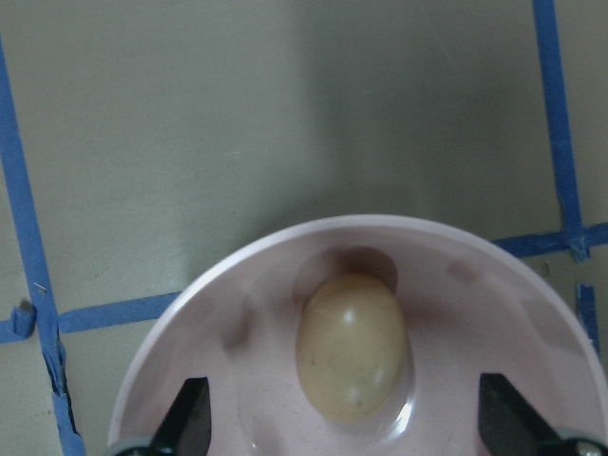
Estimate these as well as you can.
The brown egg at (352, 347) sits 1.5 cm from the gripper's fingertips.
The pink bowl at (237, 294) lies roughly 5.1 cm from the fingertips.
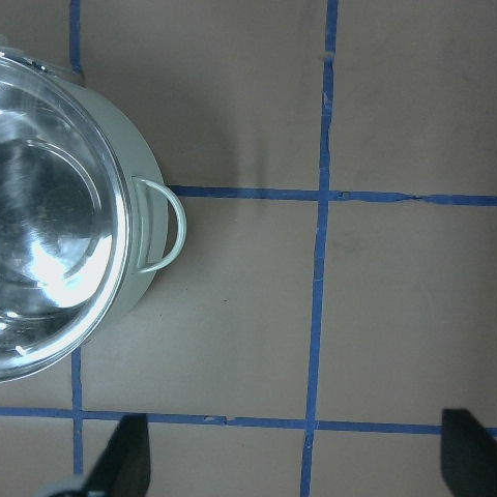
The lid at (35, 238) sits 35.0 cm from the gripper's fingertips.
